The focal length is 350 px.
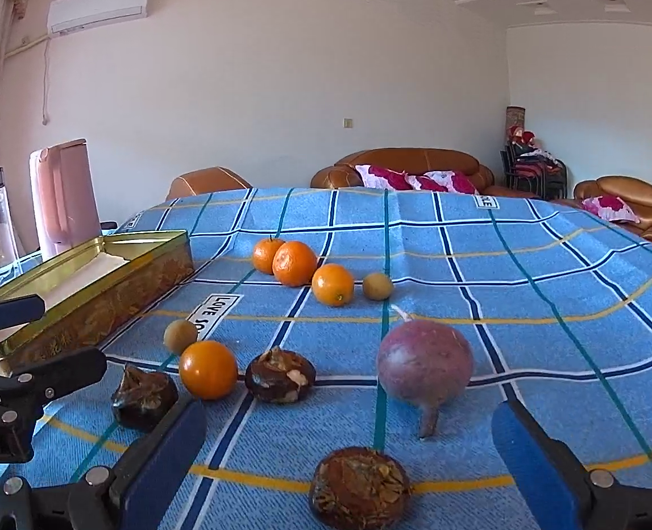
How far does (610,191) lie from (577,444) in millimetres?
3817

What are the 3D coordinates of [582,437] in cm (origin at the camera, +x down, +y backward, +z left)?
(8.9, -13.2, -13.7)

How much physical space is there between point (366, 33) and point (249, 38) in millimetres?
1128

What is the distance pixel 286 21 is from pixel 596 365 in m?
3.16

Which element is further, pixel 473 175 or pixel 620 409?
pixel 473 175

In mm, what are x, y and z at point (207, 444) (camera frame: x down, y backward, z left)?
(92, -158, 64)

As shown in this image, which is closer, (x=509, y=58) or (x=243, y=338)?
(x=243, y=338)

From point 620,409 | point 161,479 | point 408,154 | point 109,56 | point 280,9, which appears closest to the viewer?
point 161,479

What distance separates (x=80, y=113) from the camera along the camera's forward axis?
1927 mm

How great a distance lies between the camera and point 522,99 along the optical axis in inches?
145.03

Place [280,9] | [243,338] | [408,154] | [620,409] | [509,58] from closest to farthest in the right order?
[620,409], [243,338], [280,9], [408,154], [509,58]

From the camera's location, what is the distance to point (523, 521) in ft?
0.32

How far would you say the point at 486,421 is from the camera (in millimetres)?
159

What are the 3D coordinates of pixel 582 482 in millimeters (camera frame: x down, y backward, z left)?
(49, -52, -59)

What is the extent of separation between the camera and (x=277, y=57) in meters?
2.51

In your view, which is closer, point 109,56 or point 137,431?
point 137,431

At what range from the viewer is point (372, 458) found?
0.12 meters

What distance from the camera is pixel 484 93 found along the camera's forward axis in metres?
3.61

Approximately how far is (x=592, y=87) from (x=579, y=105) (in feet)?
0.98

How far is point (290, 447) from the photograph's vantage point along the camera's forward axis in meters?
0.16

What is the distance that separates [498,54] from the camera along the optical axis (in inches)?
140.62

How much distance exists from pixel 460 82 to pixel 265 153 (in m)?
2.44

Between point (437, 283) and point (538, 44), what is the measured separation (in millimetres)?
4822
